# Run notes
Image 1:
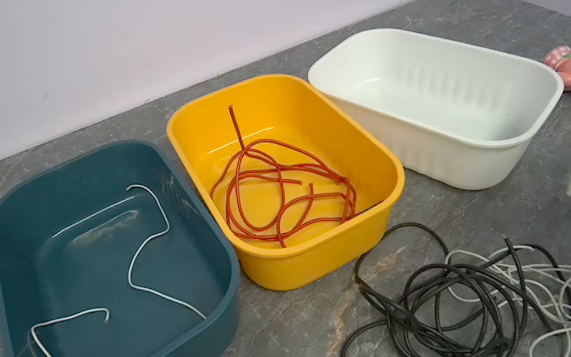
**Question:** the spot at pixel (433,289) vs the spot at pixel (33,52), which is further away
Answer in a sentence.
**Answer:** Of the spot at pixel (433,289) and the spot at pixel (33,52), the more remote from the camera is the spot at pixel (33,52).

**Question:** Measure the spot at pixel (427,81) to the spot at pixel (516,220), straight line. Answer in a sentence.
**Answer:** A string stretched from the spot at pixel (427,81) to the spot at pixel (516,220) would measure 219 millimeters.

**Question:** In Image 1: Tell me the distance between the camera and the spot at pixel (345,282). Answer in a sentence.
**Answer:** The photo places the spot at pixel (345,282) at a depth of 349 millimeters.

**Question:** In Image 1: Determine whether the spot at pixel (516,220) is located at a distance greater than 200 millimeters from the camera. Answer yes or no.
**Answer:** Yes

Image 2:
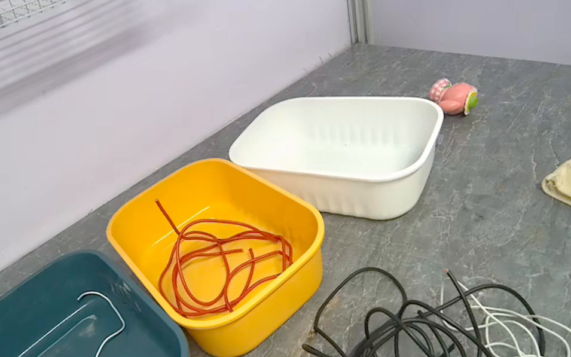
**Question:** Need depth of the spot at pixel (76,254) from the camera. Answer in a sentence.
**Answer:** Looking through the camera, the spot at pixel (76,254) is about 419 millimeters away.

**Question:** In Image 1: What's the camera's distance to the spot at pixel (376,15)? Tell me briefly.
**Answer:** The depth of the spot at pixel (376,15) is 745 millimeters.

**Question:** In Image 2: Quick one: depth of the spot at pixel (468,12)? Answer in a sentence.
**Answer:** The photo places the spot at pixel (468,12) at a depth of 754 millimeters.

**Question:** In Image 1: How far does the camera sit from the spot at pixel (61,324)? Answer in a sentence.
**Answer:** Looking through the camera, the spot at pixel (61,324) is about 334 millimeters away.

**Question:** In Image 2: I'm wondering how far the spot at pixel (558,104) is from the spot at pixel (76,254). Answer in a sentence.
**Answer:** The direct distance between the spot at pixel (76,254) and the spot at pixel (558,104) works out to 617 millimeters.

